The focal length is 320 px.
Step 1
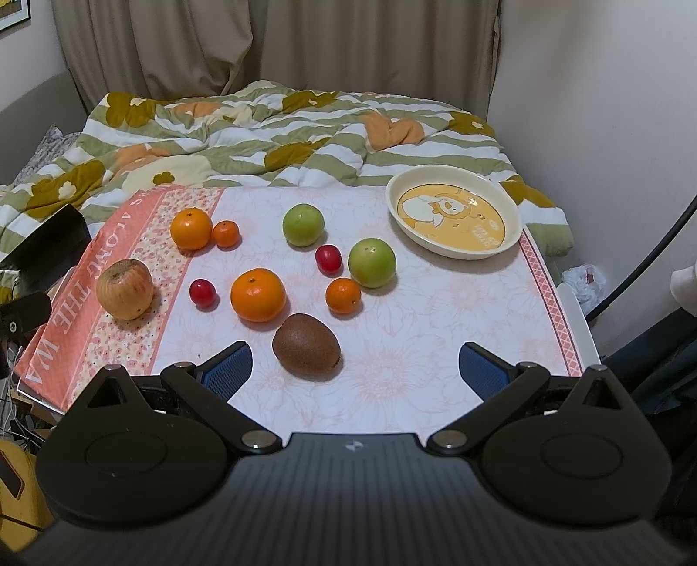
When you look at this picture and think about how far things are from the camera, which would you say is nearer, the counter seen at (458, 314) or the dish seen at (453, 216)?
counter
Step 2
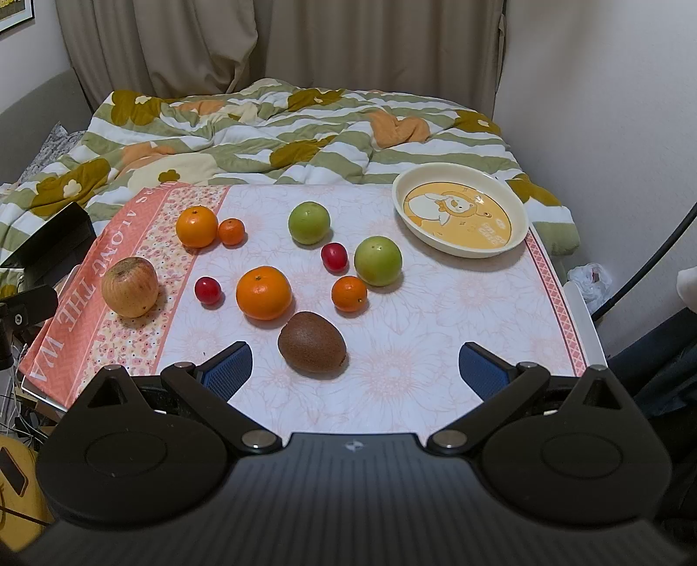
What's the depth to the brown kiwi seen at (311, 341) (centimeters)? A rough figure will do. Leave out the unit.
28
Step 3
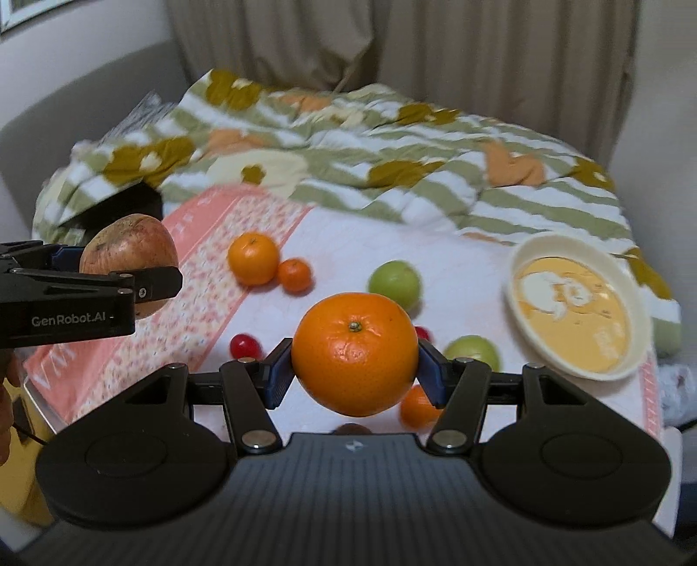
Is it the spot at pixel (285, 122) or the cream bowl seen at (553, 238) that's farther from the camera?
spot at pixel (285, 122)
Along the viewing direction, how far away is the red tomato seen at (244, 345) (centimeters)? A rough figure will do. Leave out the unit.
27
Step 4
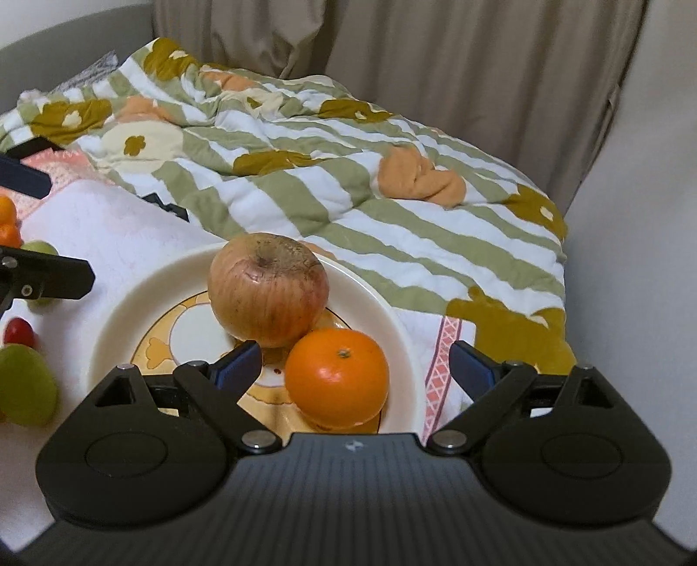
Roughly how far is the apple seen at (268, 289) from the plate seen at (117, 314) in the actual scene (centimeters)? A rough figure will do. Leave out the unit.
11
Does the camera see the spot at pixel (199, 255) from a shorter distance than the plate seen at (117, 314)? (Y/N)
N
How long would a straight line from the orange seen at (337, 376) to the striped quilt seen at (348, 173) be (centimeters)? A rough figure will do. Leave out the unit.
56
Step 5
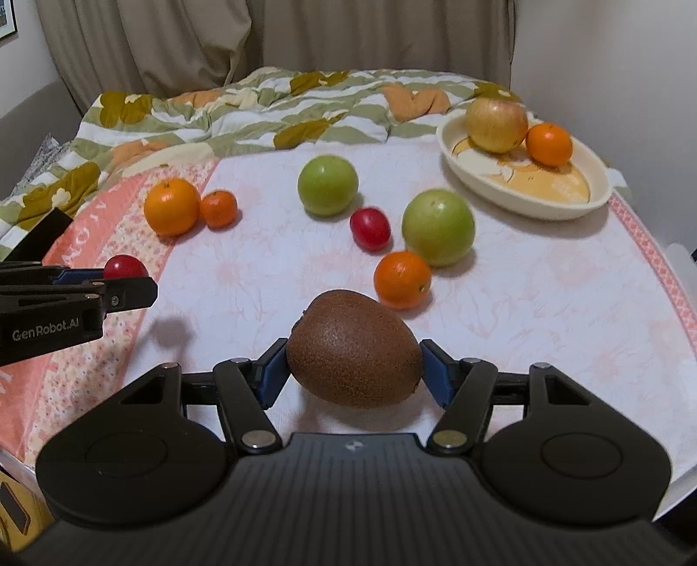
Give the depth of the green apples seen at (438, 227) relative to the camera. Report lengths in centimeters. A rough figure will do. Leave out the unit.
21
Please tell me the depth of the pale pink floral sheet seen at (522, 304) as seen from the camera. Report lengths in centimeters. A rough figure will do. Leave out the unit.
21
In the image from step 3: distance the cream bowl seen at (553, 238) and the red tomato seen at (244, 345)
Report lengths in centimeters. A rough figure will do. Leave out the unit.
37
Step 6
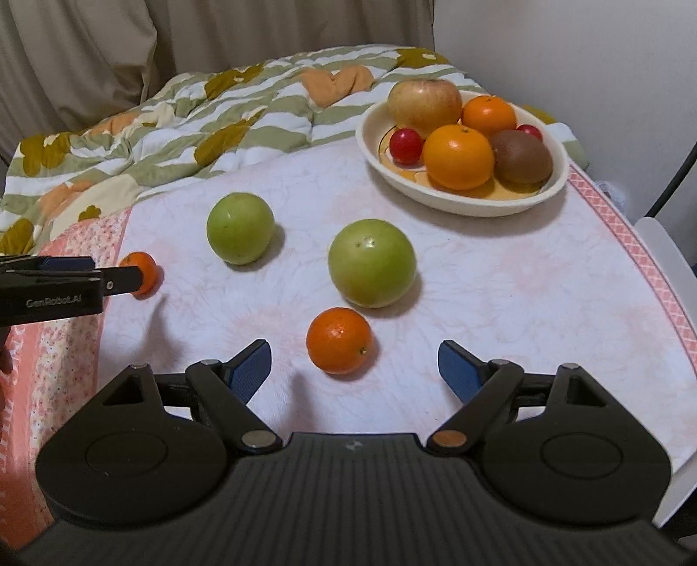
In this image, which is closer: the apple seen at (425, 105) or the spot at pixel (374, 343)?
spot at pixel (374, 343)
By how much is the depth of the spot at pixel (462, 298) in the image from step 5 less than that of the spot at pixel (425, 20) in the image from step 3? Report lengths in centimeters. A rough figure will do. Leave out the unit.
81
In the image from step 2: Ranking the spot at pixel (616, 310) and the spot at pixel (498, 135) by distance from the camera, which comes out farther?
spot at pixel (498, 135)
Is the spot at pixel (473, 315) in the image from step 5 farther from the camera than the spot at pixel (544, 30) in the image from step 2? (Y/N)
N
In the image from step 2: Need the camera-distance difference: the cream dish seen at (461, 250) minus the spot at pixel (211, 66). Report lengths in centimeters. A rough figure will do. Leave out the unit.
-82
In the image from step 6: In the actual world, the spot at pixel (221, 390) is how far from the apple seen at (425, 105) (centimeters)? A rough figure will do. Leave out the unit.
28
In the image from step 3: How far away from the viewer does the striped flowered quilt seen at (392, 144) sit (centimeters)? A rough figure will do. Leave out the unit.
94
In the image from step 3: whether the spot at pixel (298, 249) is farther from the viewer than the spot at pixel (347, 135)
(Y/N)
N
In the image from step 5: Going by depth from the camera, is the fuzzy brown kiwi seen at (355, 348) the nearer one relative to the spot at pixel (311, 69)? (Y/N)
Y
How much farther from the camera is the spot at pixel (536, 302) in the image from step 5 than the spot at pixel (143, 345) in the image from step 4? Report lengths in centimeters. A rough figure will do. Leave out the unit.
3
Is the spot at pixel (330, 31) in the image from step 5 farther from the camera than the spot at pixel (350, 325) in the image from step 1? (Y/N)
Y
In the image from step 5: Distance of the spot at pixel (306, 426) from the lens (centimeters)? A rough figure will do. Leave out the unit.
17
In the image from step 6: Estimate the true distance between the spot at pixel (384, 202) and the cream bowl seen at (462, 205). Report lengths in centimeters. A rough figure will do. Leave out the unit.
7
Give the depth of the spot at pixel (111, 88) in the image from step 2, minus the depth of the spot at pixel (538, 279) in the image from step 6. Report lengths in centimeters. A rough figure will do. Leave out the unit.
93
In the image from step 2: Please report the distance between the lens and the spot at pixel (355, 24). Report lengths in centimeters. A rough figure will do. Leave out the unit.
115
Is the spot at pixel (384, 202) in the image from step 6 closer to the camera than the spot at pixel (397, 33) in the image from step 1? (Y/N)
Y
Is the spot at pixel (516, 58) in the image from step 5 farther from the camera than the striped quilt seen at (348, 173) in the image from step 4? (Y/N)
Y
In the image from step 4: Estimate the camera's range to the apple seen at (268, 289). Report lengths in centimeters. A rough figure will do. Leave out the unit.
17
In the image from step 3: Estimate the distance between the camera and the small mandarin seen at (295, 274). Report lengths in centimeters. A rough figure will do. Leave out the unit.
32
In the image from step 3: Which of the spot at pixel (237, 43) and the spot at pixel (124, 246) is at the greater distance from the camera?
spot at pixel (237, 43)
